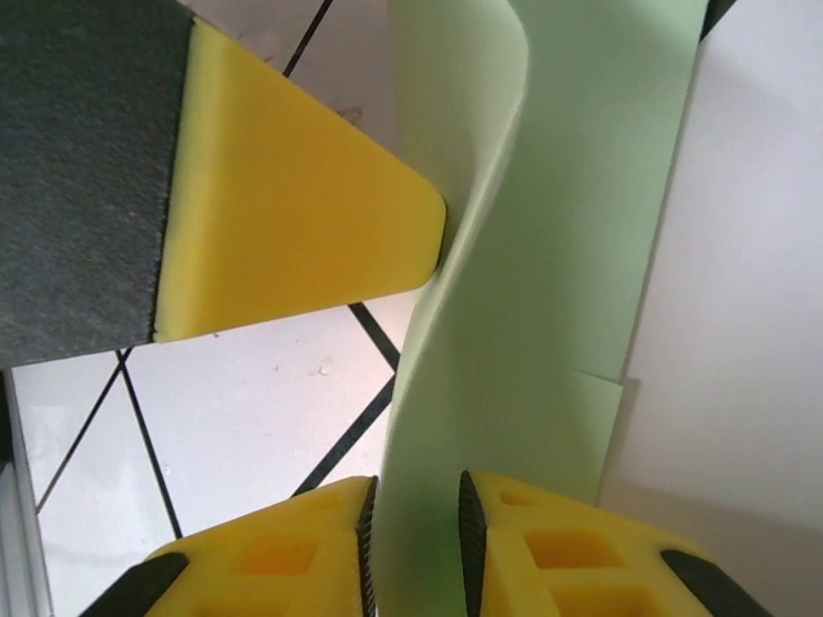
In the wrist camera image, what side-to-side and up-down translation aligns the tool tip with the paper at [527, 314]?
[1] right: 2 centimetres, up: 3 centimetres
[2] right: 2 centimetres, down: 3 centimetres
[1]
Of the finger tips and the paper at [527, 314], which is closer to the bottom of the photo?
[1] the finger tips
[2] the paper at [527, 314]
[1]
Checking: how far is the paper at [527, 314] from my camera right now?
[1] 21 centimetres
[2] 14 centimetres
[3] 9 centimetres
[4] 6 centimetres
[3]
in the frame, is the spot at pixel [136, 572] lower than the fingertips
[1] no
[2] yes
[2]
